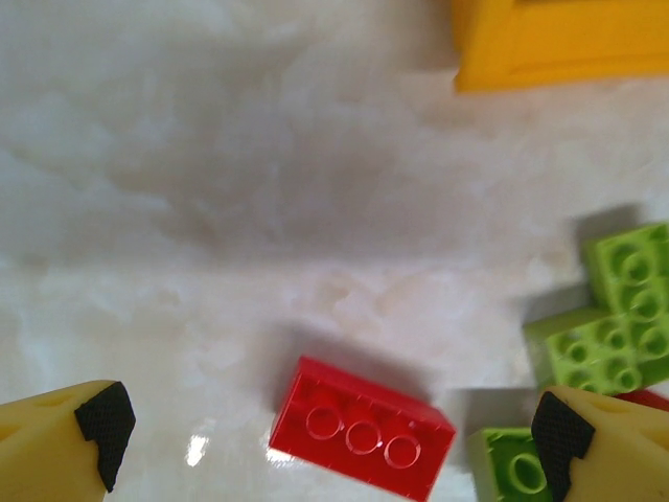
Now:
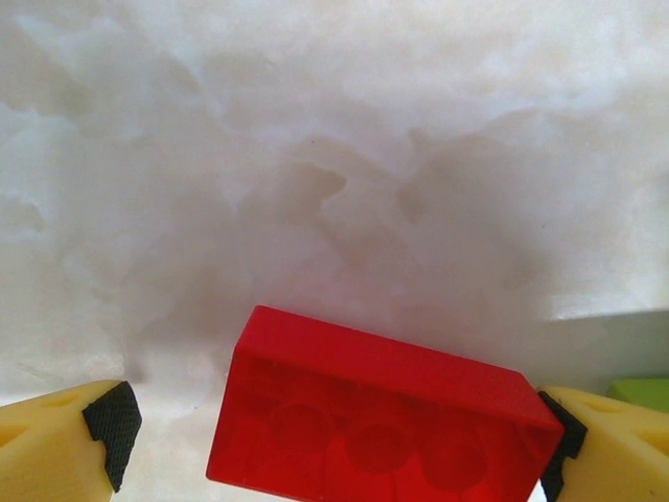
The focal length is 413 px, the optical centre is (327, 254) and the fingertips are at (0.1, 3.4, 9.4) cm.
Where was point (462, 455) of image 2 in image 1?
[402, 446]
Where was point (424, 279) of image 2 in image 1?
[388, 349]
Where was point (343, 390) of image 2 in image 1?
[345, 401]
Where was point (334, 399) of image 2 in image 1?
[340, 406]
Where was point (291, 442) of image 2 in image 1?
[314, 432]
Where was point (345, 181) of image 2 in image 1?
[348, 293]
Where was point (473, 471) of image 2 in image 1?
[411, 455]
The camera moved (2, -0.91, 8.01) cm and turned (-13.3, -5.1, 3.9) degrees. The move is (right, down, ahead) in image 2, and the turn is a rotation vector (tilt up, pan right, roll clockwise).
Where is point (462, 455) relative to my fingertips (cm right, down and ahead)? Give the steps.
In image 1: (402, 446)
Lens distortion: small
With the camera's turn undone = (402, 446) rotated by (13.3, 5.1, -3.9) degrees = (443, 335)
Shift in y = 335 - 455 = -120 px
Pixels from centre = 335 - 254 = 81 px
Depth = (focal length · move down - pixels from centre · move ahead) / shift = (413 · (-0.91) - 81 · 8.01) / (-120) = (-375.83 - 648.81) / (-120) = -1024.64 / (-120) = 8.5 cm
Right of the camera = (x - centre x) · depth / focal length = (462 - 327) · 8.5 / 413 = 2.8 cm
Down from the camera = (y - centre y) · depth / focal length = (455 - 254) · 8.5 / 413 = 4.1 cm
From the fingertips = (right, down, depth) - fingertips = (2.8, 4.1, 8.5) - (0.1, 3.4, 9.4) = (2.7, 0.7, -0.9) cm
Between the fingers? maybe
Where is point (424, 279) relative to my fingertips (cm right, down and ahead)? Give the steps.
In image 1: (388, 349)
Lens distortion: small
With the camera's turn undone = (388, 349) rotated by (13.3, 5.1, -3.9) degrees = (427, 247)
Shift in y = 247 - 279 = -32 px
Pixels from centre = 247 - 254 = -7 px
Depth = (focal length · move down - pixels from centre · move ahead) / shift = (413 · (-0.91) - (-7) · 8.01) / (-32) = (-375.83 - (-56.07)) / (-32) = -319.76 / (-32) = 10.0 cm
Right of the camera = (x - centre x) · depth / focal length = (424 - 327) · 10.0 / 413 = 2.3 cm
Down from the camera = (y - centre y) · depth / focal length = (279 - 254) · 10.0 / 413 = 0.6 cm
From the fingertips = (right, down, depth) - fingertips = (2.3, 0.6, 10.0) - (0.1, 3.4, 9.4) = (2.2, -2.8, 0.6) cm
Between the fingers? no
